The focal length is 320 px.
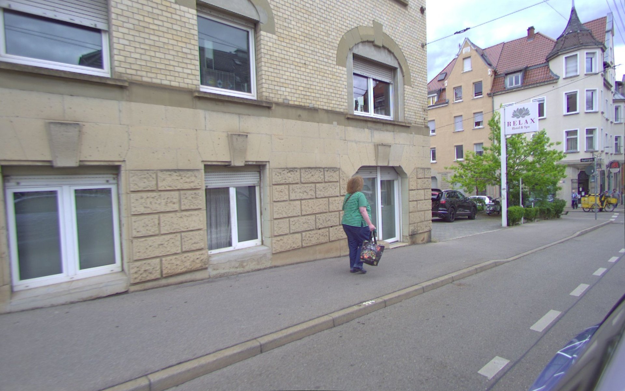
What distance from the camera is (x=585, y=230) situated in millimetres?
12895

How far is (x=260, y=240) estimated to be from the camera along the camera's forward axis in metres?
6.25

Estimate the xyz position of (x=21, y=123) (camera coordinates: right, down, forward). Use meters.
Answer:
(-3.34, -0.76, 3.76)

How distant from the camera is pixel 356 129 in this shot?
7.55 meters

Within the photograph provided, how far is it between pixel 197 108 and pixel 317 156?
2.61m

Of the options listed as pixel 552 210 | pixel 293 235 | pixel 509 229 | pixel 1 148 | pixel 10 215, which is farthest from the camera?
pixel 552 210

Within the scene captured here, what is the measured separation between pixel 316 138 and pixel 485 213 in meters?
18.9

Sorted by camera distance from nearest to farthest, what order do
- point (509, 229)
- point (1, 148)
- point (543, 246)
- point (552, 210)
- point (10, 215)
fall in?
1. point (1, 148)
2. point (10, 215)
3. point (543, 246)
4. point (509, 229)
5. point (552, 210)

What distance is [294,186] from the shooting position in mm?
6305

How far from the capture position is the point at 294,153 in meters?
6.38

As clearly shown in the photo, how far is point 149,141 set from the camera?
15.3 ft

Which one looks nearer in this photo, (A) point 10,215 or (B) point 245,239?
(A) point 10,215

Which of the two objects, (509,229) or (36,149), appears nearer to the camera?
(36,149)

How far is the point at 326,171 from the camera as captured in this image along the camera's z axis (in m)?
6.90

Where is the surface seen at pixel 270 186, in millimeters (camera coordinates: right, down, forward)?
(-712, -102, 6055)

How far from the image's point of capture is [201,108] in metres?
5.17

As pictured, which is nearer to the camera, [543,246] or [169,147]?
[169,147]

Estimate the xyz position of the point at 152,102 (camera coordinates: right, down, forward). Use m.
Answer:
(-2.25, -1.25, 4.69)

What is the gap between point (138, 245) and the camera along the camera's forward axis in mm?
4539

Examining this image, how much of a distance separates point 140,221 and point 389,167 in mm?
6396

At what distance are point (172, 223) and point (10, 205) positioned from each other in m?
1.85

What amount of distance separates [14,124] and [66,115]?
0.51 m

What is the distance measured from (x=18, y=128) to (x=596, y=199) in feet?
112
